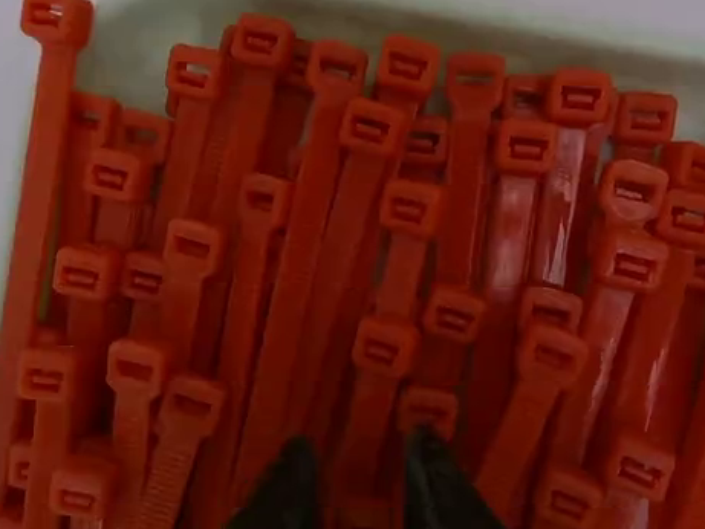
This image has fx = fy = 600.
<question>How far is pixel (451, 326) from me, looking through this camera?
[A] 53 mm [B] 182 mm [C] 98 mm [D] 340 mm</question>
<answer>C</answer>
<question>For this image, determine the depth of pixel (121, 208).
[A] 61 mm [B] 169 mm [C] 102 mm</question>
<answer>C</answer>
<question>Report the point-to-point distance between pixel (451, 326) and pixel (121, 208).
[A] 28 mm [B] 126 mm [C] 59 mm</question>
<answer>C</answer>
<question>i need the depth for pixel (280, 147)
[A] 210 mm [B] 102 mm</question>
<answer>B</answer>
